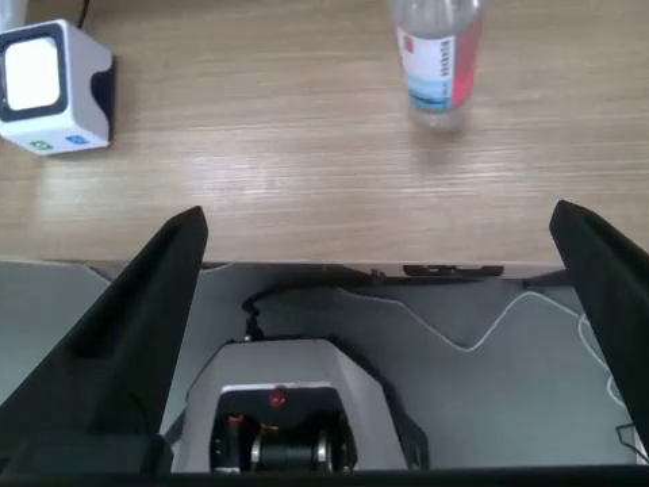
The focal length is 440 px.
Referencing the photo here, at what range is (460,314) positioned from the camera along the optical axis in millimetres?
1078

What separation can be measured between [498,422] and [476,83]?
887 millimetres

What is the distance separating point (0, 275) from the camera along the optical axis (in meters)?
1.440

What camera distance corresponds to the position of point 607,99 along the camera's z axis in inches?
14.48

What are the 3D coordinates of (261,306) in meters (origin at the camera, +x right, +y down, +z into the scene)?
(-0.169, 0.169, 1.205)

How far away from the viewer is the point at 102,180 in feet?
1.594

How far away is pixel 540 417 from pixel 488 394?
12.2cm

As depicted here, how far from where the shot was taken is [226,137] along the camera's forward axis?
1.488 ft

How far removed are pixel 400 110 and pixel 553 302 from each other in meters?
0.823

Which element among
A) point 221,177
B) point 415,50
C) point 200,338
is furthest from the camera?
point 200,338

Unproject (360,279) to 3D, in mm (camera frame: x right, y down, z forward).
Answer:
(94, 93, 1156)

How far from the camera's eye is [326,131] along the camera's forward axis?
0.426m

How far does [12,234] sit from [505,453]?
1045 millimetres

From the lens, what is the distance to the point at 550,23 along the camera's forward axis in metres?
0.389

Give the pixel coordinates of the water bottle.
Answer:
[437, 61]

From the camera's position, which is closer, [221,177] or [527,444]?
[221,177]

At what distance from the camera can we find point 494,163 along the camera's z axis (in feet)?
1.260

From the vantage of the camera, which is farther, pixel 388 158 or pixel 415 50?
pixel 388 158
